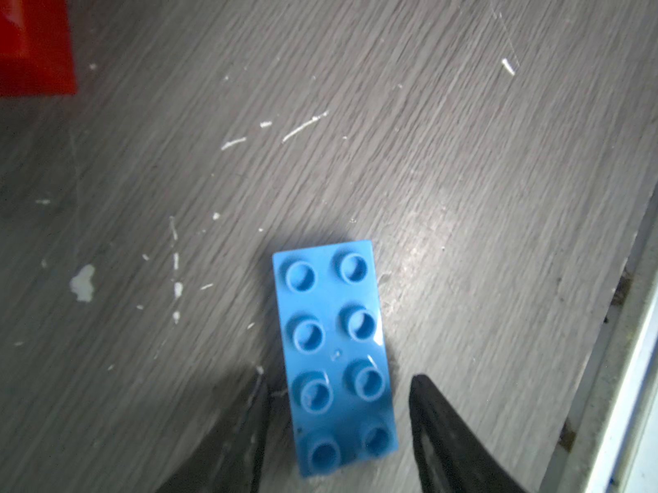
| the surface at (511, 147) z distance from camera | 12 centimetres. |
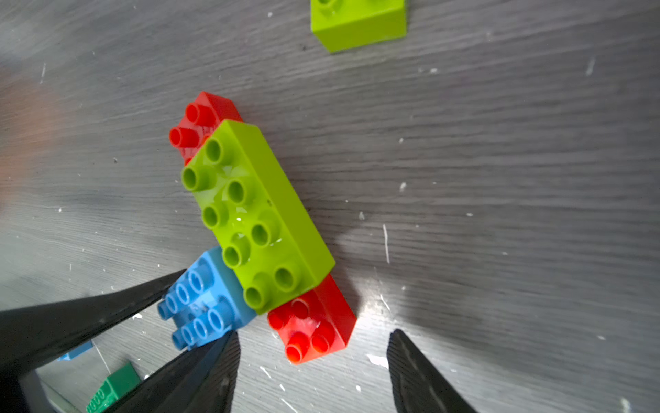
| the surface at (572, 344) z distance from camera | 8 centimetres. |
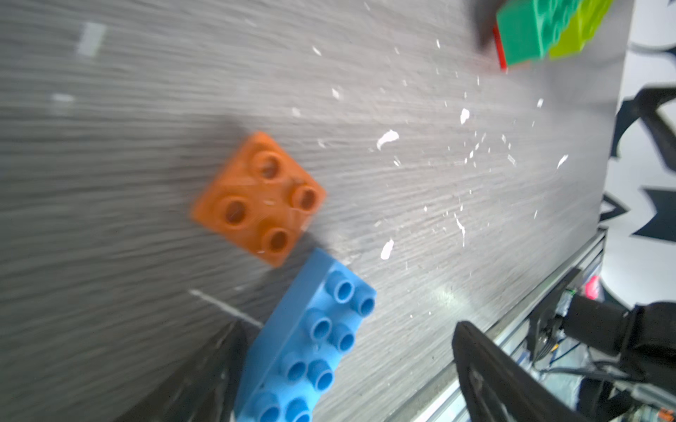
| the surface at (610, 274) z distance from camera | 54 centimetres. |
